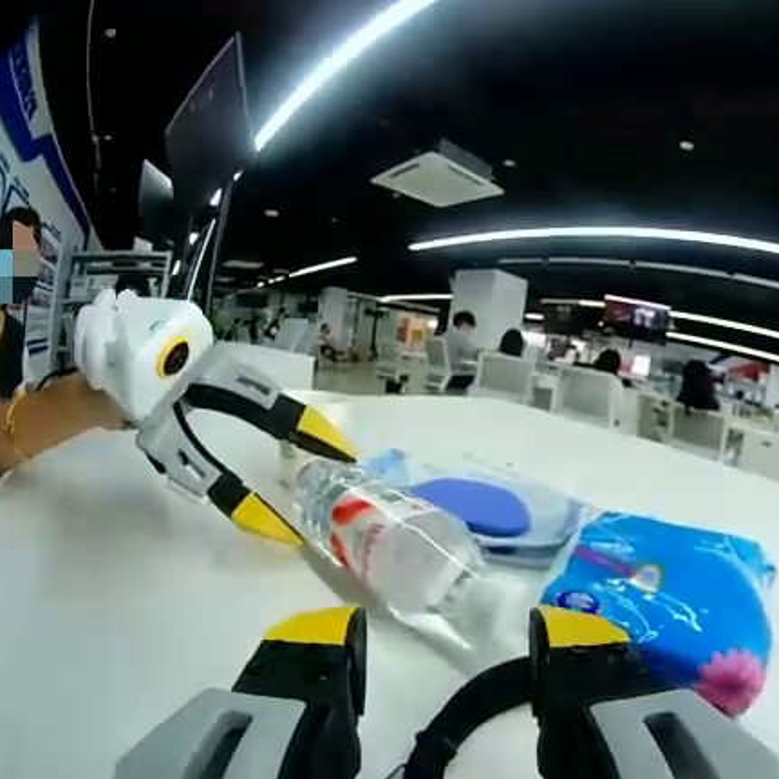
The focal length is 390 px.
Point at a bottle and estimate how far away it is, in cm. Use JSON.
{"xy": [414, 552], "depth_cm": 19.2}
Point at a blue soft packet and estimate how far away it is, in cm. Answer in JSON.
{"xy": [684, 588], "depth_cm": 16.0}
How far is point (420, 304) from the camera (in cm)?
525.7
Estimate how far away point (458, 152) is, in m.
2.691
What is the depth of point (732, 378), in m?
3.955
